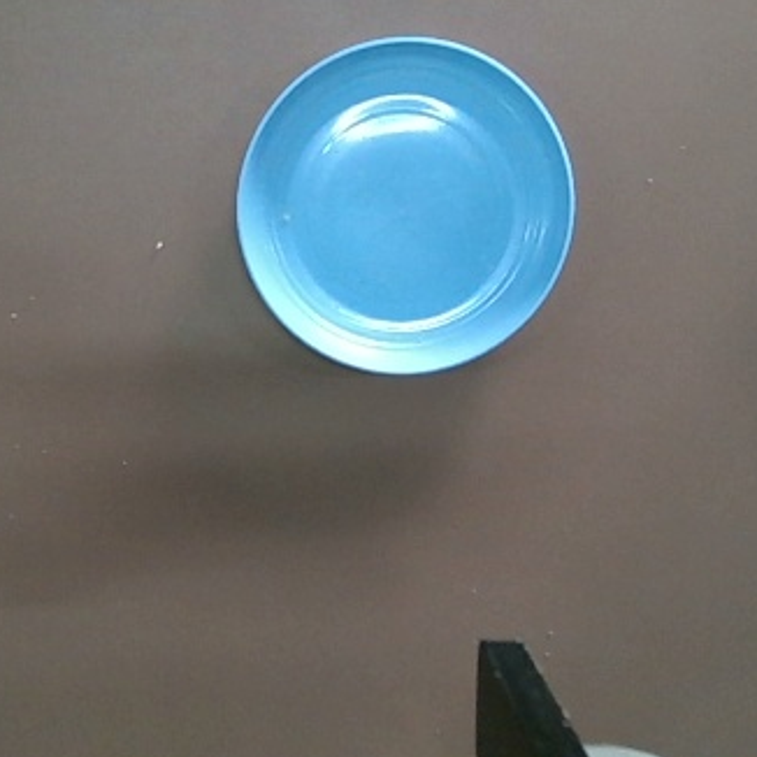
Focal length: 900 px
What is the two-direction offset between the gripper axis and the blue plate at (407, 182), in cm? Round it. right: 9 cm, then up: 11 cm
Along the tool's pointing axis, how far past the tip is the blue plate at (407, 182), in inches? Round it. 15 in
